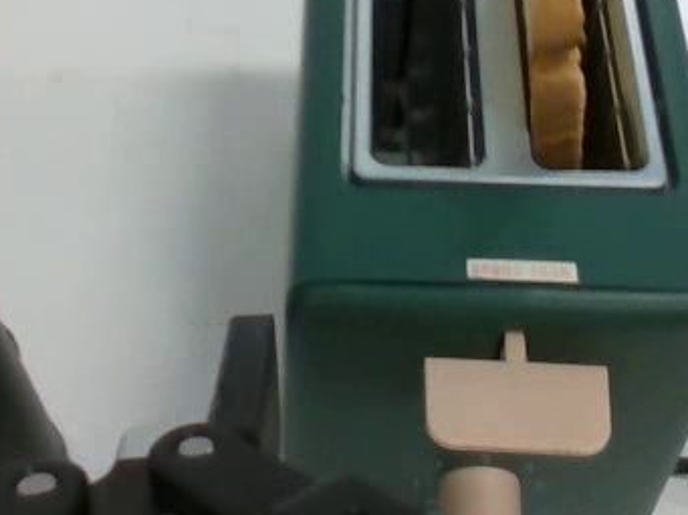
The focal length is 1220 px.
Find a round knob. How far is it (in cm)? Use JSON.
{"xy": [477, 495], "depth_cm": 39.2}
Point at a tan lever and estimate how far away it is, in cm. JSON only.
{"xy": [519, 402], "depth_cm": 32.4}
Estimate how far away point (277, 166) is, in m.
0.560
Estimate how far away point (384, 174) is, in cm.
35.3
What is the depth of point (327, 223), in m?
0.344
